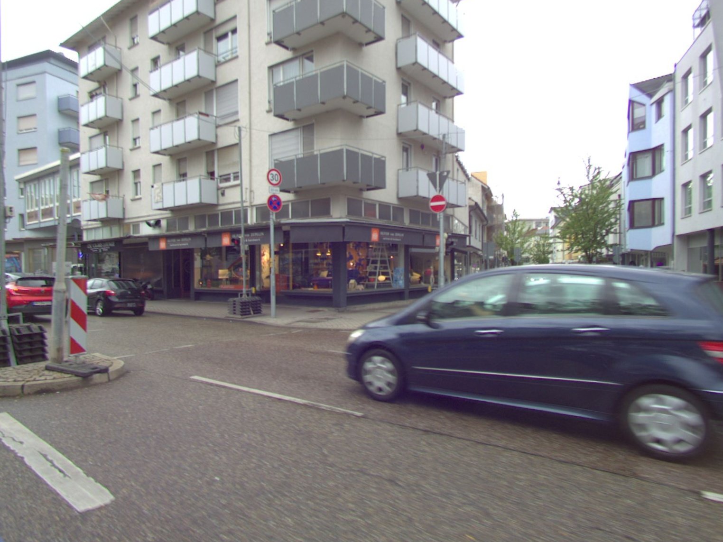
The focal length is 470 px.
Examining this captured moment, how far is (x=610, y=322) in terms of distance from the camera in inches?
165

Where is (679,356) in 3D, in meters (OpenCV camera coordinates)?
(2.48, 0.65, 3.86)

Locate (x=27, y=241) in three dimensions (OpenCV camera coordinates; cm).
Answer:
(-2687, -235, 3653)

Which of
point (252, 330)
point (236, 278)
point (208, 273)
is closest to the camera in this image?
point (252, 330)

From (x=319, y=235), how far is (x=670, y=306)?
41.4 ft

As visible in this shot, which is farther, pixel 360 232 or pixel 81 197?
pixel 81 197

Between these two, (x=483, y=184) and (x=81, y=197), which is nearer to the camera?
(x=81, y=197)

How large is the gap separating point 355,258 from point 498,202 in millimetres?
33577

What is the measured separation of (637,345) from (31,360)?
8.03 meters

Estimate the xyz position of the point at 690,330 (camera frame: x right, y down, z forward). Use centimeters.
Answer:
(256, 45, 385)

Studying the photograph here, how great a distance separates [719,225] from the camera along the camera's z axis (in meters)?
23.1

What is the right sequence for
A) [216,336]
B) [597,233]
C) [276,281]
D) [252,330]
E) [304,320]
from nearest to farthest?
[216,336], [252,330], [304,320], [276,281], [597,233]

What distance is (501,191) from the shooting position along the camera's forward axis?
51.0m

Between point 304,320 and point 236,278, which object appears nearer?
point 304,320

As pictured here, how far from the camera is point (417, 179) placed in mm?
20283

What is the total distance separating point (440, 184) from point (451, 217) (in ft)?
12.7

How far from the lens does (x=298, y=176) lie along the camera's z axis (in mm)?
17405

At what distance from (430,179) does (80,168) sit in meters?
23.3

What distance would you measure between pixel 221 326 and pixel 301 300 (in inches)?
198

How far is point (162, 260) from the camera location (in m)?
24.7

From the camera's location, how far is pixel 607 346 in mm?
4134

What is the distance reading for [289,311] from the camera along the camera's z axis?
18.0 meters

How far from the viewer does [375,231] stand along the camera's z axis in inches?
716
